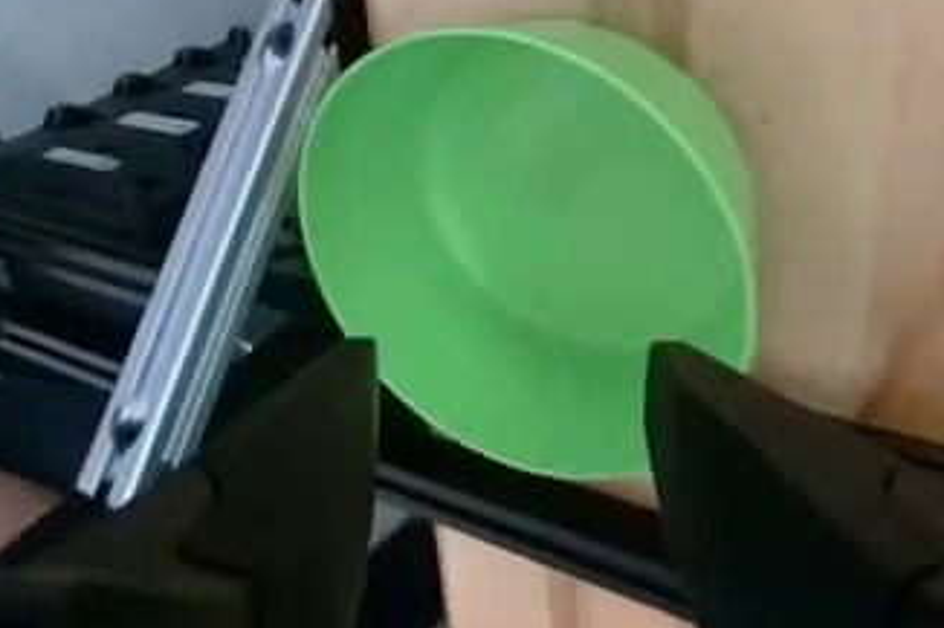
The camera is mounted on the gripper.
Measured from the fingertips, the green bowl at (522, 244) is 14.5 cm away.
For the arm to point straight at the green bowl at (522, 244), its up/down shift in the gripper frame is 3.8 cm down.
